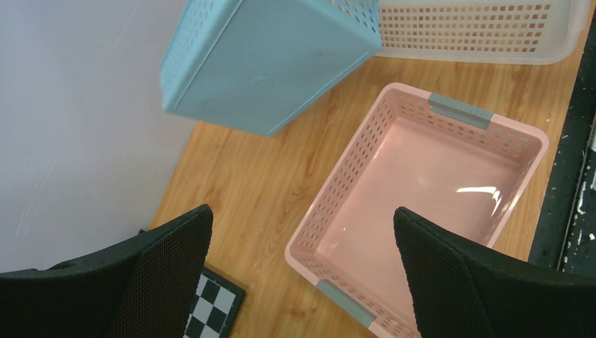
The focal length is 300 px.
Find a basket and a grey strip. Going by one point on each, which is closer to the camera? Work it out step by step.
Basket: at (439, 158), depth ≈ 45.8 cm
Grey strip: at (354, 309), depth ≈ 36.5 cm
Comparison: 36.5 < 45.8
Closer: grey strip
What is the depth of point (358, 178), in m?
0.489
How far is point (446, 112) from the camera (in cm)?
40.5
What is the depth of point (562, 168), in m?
0.422
